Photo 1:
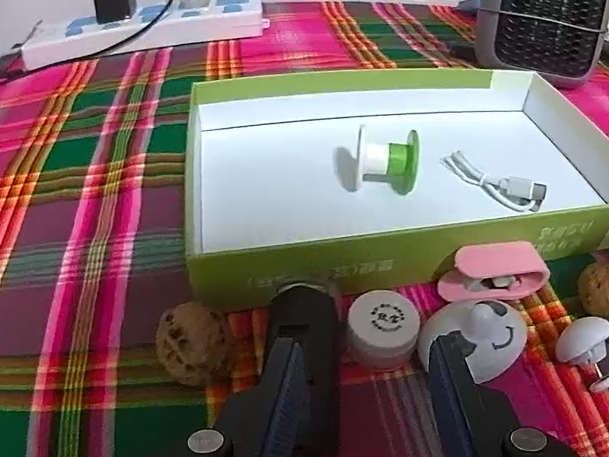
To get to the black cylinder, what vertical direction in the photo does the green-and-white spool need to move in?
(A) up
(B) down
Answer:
B
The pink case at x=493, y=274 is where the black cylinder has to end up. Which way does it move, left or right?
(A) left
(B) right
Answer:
B
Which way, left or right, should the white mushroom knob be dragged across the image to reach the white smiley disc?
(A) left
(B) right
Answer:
A
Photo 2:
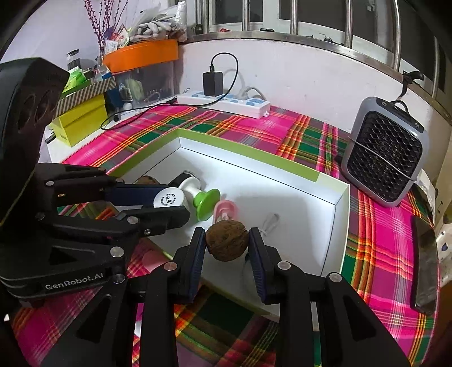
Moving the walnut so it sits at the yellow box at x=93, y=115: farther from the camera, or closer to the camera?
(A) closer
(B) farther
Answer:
B
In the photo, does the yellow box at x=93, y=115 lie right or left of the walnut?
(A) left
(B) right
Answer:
A
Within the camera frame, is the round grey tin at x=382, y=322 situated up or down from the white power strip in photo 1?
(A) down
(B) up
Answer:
A
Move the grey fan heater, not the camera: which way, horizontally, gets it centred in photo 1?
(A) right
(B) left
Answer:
B
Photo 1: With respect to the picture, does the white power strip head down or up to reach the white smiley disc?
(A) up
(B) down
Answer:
B
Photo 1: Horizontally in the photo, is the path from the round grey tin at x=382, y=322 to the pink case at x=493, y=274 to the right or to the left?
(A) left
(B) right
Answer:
B
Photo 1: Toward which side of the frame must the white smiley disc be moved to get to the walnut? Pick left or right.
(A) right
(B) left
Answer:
B
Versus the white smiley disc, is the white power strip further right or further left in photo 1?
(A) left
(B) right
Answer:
A
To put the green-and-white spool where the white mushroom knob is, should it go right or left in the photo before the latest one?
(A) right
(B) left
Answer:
A
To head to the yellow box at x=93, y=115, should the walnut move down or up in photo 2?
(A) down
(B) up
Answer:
B
